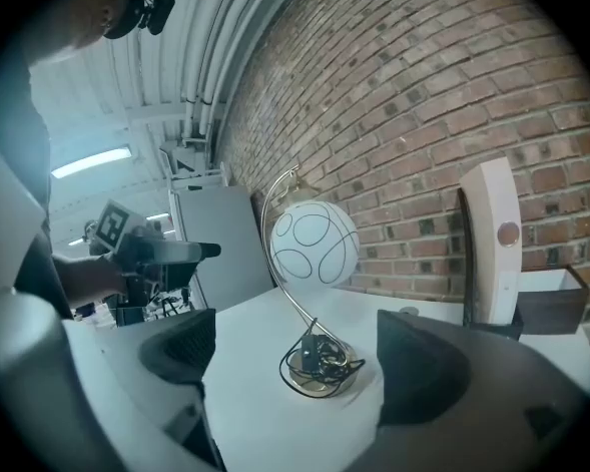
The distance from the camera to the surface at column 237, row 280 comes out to 952 millimeters.
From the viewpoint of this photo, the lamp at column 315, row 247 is 166 millimeters away.
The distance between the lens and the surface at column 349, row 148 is 465 millimeters.
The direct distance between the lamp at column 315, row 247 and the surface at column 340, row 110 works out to 552 millimeters.
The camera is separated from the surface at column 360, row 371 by 230 millimeters.
